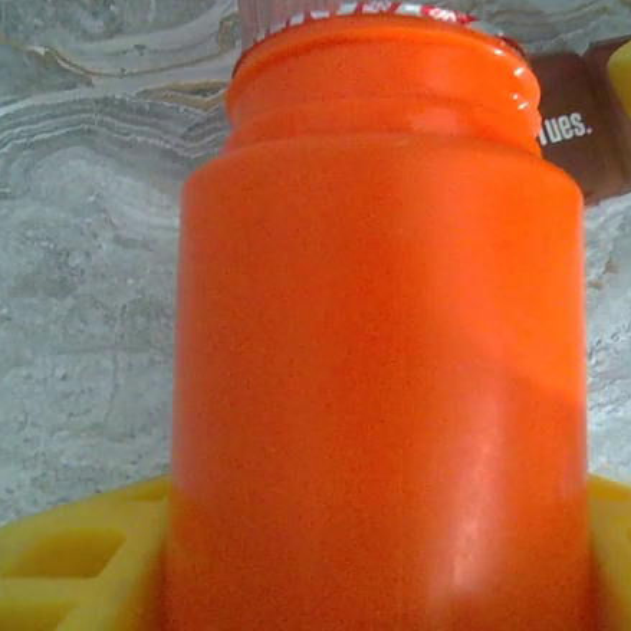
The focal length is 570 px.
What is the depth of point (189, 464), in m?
0.062
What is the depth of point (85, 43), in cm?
12.9
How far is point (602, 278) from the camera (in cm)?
16.2
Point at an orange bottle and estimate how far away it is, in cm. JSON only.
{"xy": [378, 345], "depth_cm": 5.6}
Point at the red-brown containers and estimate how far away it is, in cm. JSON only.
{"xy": [590, 130], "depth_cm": 14.1}
